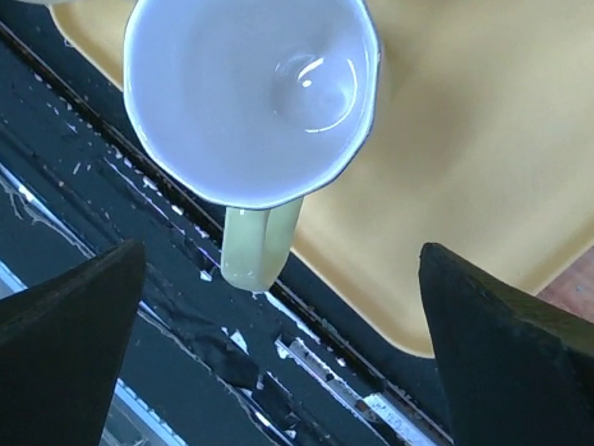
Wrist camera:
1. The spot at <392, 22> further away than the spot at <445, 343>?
Yes.
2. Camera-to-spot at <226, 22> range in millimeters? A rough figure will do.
179 millimetres.
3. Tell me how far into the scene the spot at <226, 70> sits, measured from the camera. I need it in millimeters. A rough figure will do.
197 millimetres.
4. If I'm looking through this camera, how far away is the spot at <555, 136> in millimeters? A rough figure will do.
229 millimetres.
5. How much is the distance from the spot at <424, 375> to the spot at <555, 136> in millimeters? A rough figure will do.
143 millimetres.
